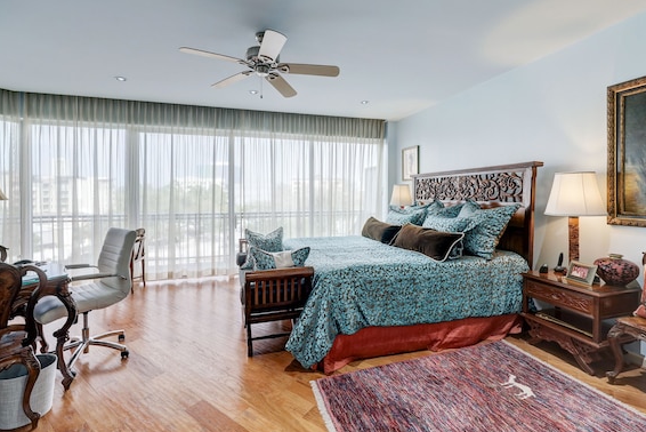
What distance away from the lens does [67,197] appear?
4.49 m

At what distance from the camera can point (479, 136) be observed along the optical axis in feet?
13.1

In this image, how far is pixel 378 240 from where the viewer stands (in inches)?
160

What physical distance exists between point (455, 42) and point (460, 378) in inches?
106

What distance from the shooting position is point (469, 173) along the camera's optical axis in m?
3.89

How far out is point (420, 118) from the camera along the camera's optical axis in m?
5.17

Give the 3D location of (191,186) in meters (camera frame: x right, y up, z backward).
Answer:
(-1.96, 0.44, -4.97)

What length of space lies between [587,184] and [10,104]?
20.6ft

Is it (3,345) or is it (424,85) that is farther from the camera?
(424,85)

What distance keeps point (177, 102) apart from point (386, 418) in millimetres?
4614

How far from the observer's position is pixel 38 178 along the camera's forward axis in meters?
4.37

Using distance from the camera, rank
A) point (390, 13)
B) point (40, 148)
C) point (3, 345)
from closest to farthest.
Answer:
point (3, 345) → point (390, 13) → point (40, 148)

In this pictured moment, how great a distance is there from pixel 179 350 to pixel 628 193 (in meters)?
3.77

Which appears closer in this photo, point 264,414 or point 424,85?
point 264,414

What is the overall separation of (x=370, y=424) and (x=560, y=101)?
314 centimetres

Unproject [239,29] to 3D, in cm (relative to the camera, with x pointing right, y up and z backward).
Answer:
(-66, 148, -260)

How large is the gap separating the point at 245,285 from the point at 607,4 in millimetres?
3282

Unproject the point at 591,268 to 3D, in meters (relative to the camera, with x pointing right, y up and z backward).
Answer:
(2.01, -0.39, -2.48)

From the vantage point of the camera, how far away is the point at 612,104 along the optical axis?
2591 millimetres

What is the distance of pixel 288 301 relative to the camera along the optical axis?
2675 mm

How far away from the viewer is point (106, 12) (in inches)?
92.6

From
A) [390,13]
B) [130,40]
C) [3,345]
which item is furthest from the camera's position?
[130,40]

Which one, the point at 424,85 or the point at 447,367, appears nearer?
the point at 447,367
